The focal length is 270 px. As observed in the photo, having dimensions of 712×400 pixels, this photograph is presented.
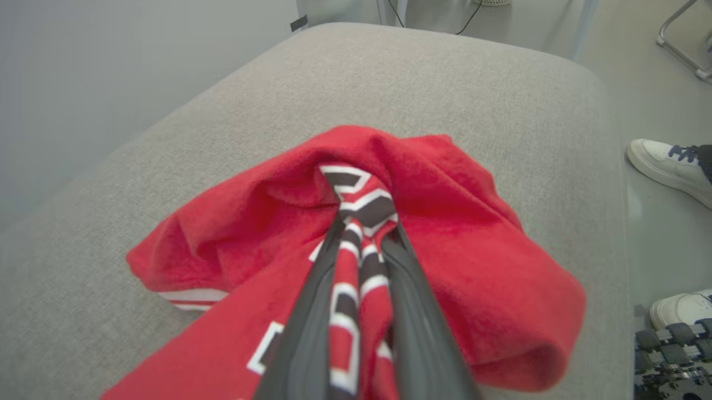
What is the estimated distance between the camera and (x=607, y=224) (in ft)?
0.676

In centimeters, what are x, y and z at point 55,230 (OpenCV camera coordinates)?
(-22.5, 3.0, 19.2)

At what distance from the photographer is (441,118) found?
275 millimetres

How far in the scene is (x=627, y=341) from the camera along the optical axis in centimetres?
15.5

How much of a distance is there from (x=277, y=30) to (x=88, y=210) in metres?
0.579

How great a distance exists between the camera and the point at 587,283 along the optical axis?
0.175 metres

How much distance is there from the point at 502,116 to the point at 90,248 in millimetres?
376

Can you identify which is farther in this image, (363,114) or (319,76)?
(319,76)

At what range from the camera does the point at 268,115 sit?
11.04 inches

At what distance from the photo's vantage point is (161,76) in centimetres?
47.1

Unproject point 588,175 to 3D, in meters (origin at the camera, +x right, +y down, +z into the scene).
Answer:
(0.209, -0.013, 0.236)

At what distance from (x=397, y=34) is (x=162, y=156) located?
39.3cm

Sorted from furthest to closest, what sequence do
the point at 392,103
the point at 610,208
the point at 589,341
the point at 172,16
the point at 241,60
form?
the point at 241,60 > the point at 172,16 > the point at 392,103 > the point at 610,208 > the point at 589,341

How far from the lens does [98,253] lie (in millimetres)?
177

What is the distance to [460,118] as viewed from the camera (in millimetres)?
278

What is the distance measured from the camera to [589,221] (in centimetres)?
20.6

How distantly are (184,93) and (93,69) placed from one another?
14.3 centimetres

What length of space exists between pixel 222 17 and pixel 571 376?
687 millimetres

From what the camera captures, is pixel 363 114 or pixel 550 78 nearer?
pixel 363 114

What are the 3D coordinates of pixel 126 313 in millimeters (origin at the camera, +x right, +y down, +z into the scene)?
(-132, 71, 151)

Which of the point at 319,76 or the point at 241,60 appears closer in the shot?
the point at 319,76

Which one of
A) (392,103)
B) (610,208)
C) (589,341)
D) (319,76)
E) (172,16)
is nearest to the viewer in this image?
(589,341)

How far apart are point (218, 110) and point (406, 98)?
207 mm
